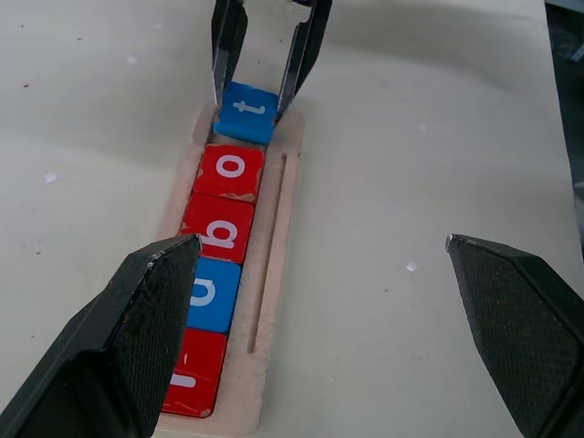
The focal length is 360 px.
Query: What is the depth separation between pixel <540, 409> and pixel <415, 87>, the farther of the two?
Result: 17.7 centimetres.
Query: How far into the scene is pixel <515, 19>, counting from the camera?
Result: 29.0 centimetres.
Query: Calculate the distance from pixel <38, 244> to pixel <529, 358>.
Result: 19.7 centimetres.
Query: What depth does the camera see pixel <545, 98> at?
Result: 25.5 centimetres.
